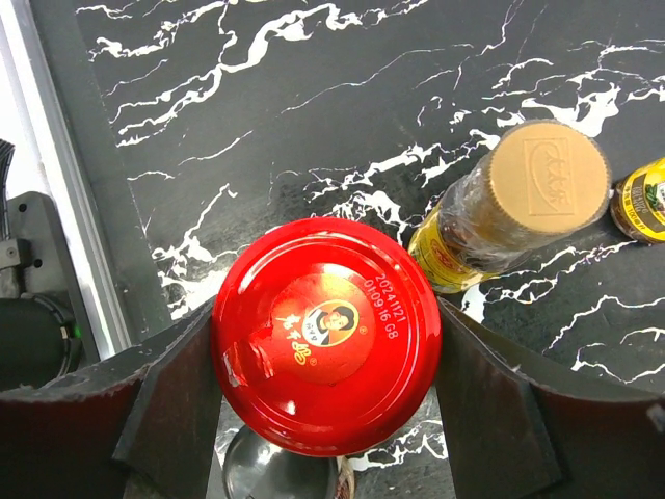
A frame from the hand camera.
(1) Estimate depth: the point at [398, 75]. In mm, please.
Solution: about 264mm
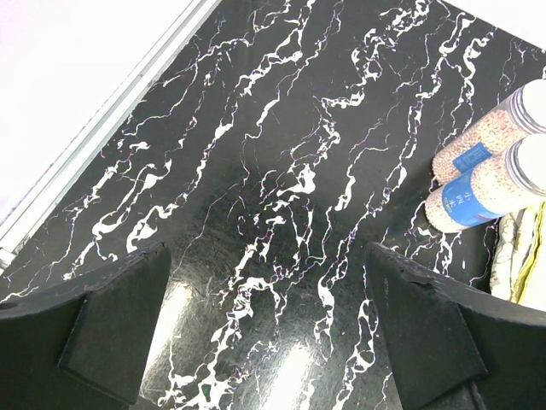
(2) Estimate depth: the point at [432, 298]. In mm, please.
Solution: about 91mm
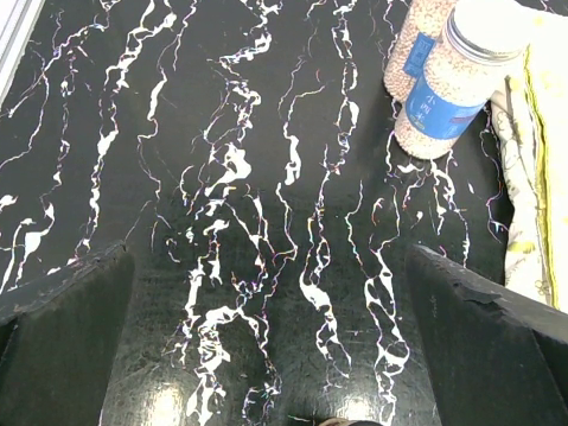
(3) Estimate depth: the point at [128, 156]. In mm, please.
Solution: about 426mm
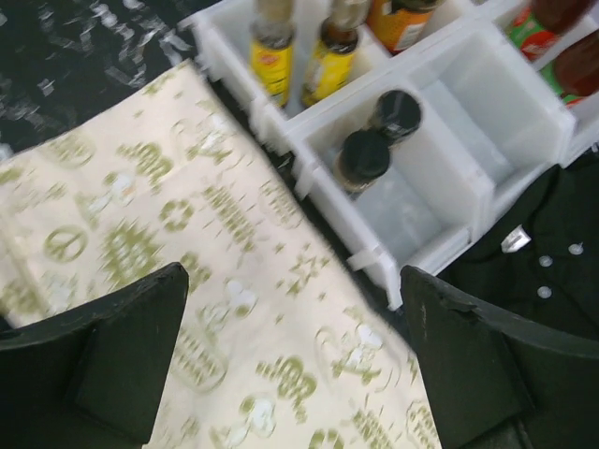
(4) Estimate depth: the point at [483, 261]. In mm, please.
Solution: about 362mm
